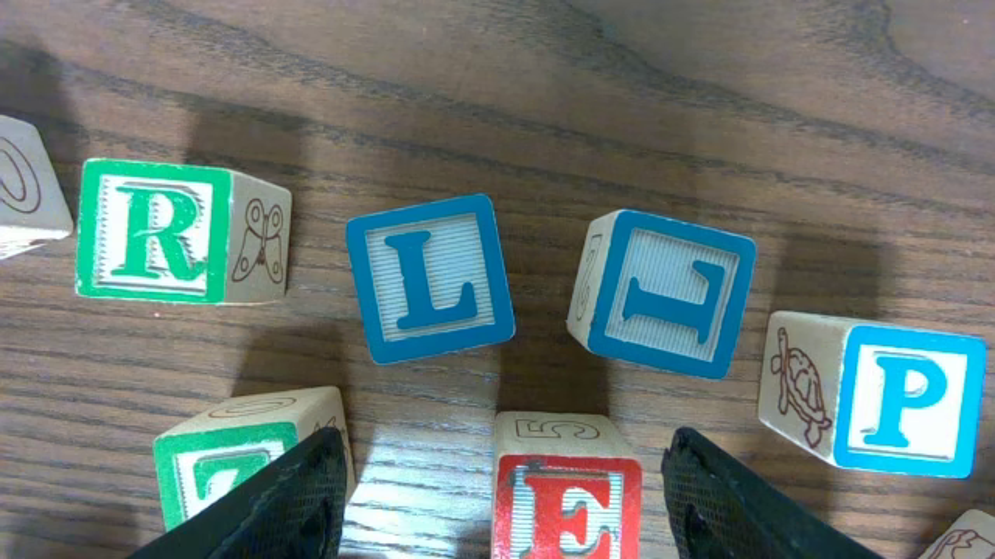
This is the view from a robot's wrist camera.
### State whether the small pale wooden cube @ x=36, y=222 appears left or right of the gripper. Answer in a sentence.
With respect to the fingers, the small pale wooden cube @ x=36, y=222 is located on the left.

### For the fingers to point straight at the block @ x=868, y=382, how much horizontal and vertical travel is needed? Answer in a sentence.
For a straight-on approach to the block @ x=868, y=382, shift the end effector 77mm to the right and 8mm up.

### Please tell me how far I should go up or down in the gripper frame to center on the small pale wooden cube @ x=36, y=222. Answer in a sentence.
In the end effector frame, the vertical misalignment between the approach axis and the small pale wooden cube @ x=36, y=222 is 32mm up.

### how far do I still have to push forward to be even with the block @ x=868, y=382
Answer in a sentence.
The approach-axis offset between the TCP and the block @ x=868, y=382 is 13mm.

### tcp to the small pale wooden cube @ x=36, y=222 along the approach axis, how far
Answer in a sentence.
In the pointing direction, the distance still to close between the jaws and the small pale wooden cube @ x=36, y=222 is 41mm.

